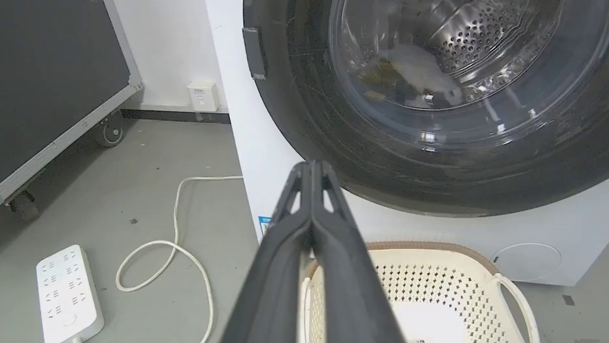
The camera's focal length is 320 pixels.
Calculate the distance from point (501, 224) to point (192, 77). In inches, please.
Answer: Straight line: 40.8 inches.
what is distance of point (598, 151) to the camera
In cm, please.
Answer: Estimated at 34.7 centimeters.
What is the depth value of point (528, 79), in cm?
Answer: Estimated at 38.9 centimeters.
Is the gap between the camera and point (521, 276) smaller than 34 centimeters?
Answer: nope
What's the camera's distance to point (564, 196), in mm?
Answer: The camera is 391 millimeters from point (564, 196).
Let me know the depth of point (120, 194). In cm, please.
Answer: Point (120, 194) sits about 95.4 centimeters away.
